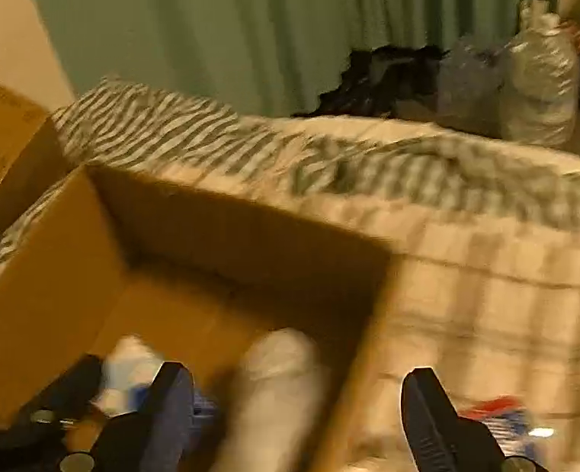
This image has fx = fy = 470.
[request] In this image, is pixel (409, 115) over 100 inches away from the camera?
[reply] No.
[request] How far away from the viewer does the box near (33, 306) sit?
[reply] About 11.0 inches.
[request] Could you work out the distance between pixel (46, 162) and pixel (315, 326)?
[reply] About 15.6 inches.
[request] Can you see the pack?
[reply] Yes.
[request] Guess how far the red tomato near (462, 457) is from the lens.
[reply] No red tomato visible.
